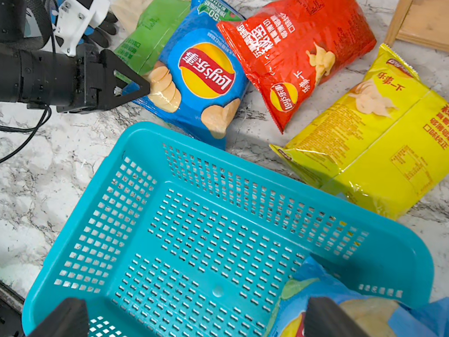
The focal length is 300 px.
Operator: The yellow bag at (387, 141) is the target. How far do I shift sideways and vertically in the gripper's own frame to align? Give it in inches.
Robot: right 8.9, down 2.3
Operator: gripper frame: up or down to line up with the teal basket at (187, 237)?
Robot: down
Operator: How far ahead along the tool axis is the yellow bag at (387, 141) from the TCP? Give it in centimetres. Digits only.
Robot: 24.8
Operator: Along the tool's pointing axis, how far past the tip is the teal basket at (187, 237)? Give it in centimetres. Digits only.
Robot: 26.0
